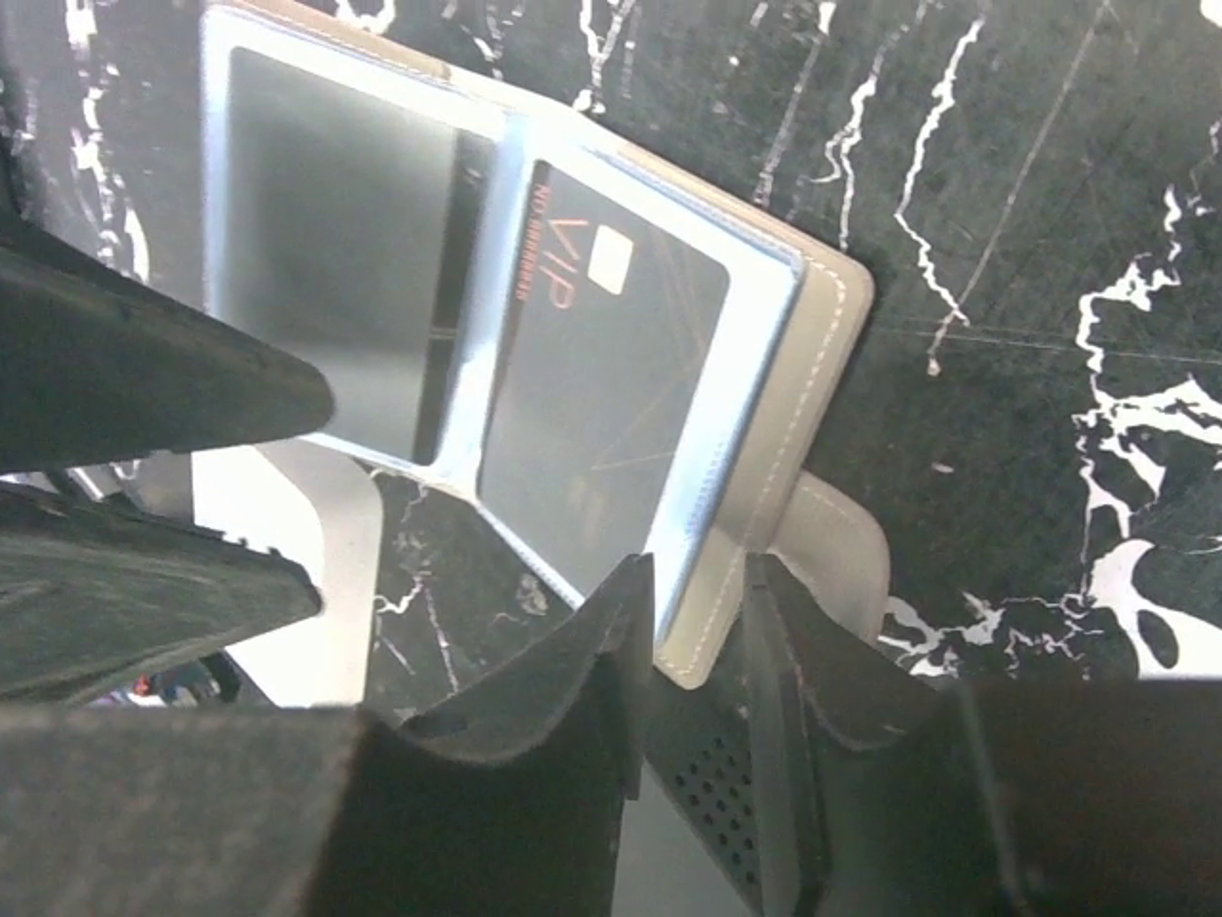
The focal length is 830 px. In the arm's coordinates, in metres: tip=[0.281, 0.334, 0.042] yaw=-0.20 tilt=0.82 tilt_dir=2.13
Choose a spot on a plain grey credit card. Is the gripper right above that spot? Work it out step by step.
Plain grey credit card: pixel (619, 291)
Going straight down, the gripper lands at: (745, 544)
Gap right in the picture ~ -0.026 m
Gap up in the picture ~ 0.047 m
Picture right, in the arm's axes = (cos(yaw), sin(yaw)) = (cos(-0.20), sin(-0.20)) = (0.980, -0.199)
Picture up, in the arm's axes = (-sin(yaw), cos(yaw)) = (0.199, 0.980)
Move = gap right * picture right + gap up * picture up = -0.026 * (0.980, -0.199) + 0.047 * (0.199, 0.980) = (-0.016, 0.051) m
Goal = tip + move = (0.281, 0.334) + (-0.016, 0.051) = (0.265, 0.385) m
Distance to move = sqrt((-0.016)**2 + 0.051**2) = 0.053 m
Lined up (within 0.02 m)? 0.053 >= 0.02, so no
